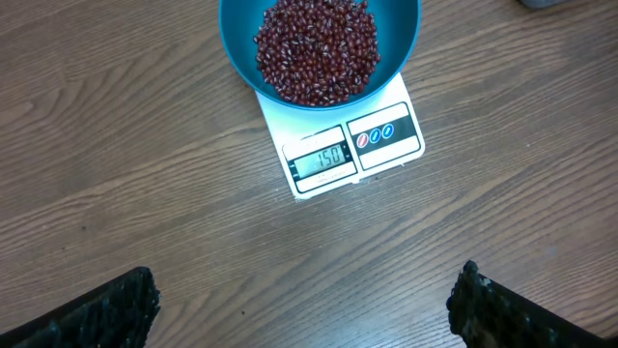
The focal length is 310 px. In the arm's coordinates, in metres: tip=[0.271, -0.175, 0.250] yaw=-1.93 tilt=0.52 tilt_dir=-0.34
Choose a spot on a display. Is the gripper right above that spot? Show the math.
Display: pixel (326, 159)
Going straight down, the gripper lands at: (311, 220)
Gap right in the picture ≈ 0.016 m
Gap up in the picture ≈ 0.068 m
Picture right, in the arm's axes = (cos(yaw), sin(yaw)) = (cos(-1.93), sin(-1.93)) = (-0.352, -0.936)
Picture up, in the arm's axes = (-sin(yaw), cos(yaw)) = (0.936, -0.352)
Move = gap right × picture right + gap up × picture up = 0.016 × (-0.352, -0.936) + 0.068 × (0.936, -0.352) = (0.058, -0.039) m
Target = tip + move = (0.271, -0.175) + (0.058, -0.039) = (0.329, -0.214) m
Length of the move = √(0.058² + (-0.039)²) = 0.070 m
Lined up (within 0.02 m)? 0.070 ≥ 0.02, so no
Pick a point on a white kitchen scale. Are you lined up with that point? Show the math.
White kitchen scale: pixel (342, 144)
Going straight down, the gripper lands at: (311, 220)
Gap right in the picture ≈ 0.033 m
Gap up in the picture ≈ 0.084 m
Picture right, in the arm's axes = (cos(yaw), sin(yaw)) = (cos(-1.93), sin(-1.93)) = (-0.352, -0.936)
Picture up, in the arm's axes = (-sin(yaw), cos(yaw)) = (0.936, -0.352)
Move = gap right × picture right + gap up × picture up = 0.033 × (-0.352, -0.936) + 0.084 × (0.936, -0.352) = (0.067, -0.060) m
Target = tip + move = (0.271, -0.175) + (0.067, -0.060) = (0.338, -0.235) m
Length of the move = √(0.067² + (-0.060)²) = 0.090 m
Lined up (within 0.02 m)? 0.090 ≥ 0.02, so no
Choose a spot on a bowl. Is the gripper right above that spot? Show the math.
Bowl: pixel (237, 14)
Going straight down, the gripper lands at: (311, 220)
Gap right in the picture ≈ -0.068 m
Gap up in the picture ≈ 0.193 m
Picture right, in the arm's axes = (cos(yaw), sin(yaw)) = (cos(-1.93), sin(-1.93)) = (-0.352, -0.936)
Picture up, in the arm's axes = (-sin(yaw), cos(yaw)) = (0.936, -0.352)
Move = gap right × picture right + gap up × picture up = -0.068 × (-0.352, -0.936) + 0.193 × (0.936, -0.352) = (0.205, -0.004) m
Target = tip + move = (0.271, -0.175) + (0.205, -0.004) = (0.476, -0.179) m
Length of the move = √(0.205² + (-0.004)²) = 0.205 m
Lined up (within 0.02 m)? 0.205 ≥ 0.02, so no
